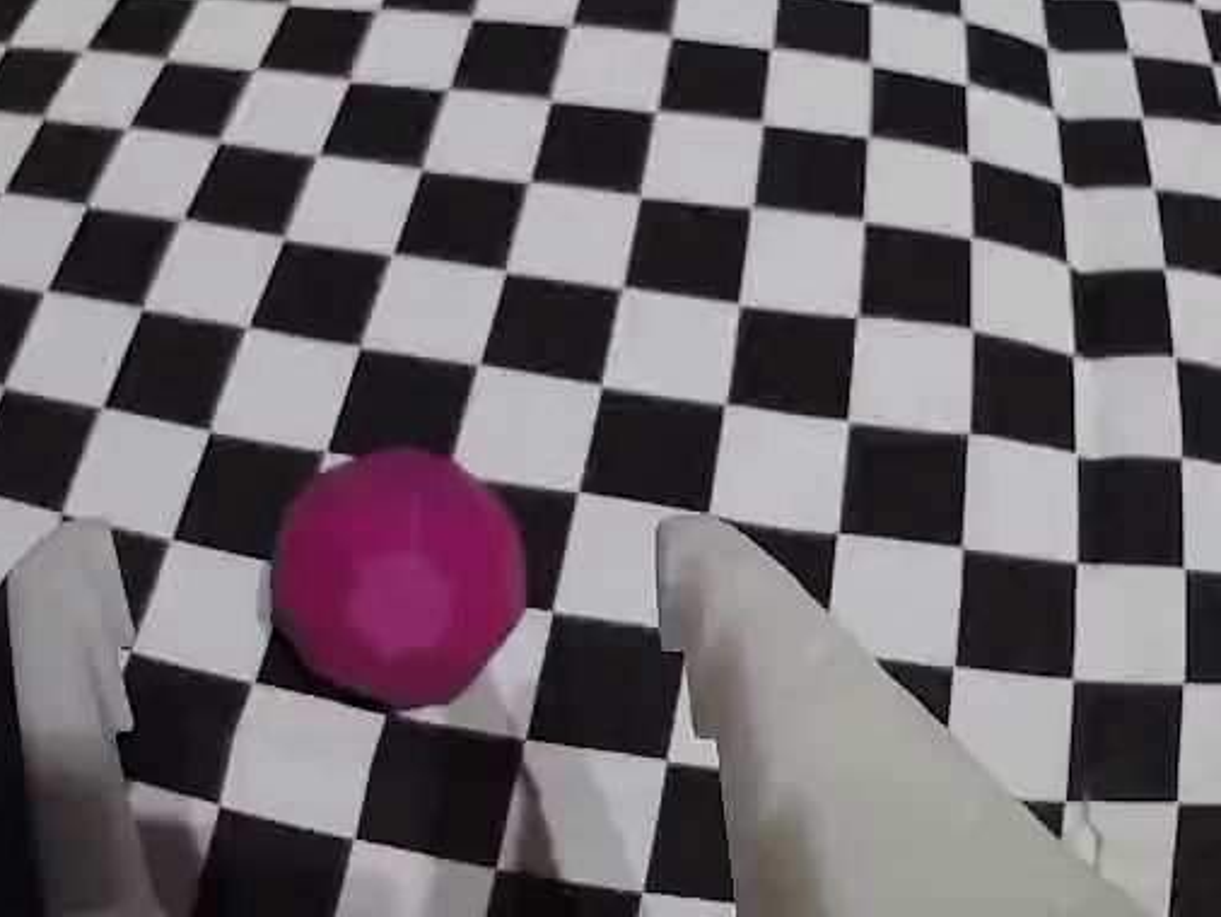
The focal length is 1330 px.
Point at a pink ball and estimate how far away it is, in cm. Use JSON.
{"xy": [396, 565], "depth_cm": 16.0}
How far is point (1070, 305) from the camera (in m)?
0.218
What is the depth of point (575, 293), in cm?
22.2
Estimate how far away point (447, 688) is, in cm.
16.7
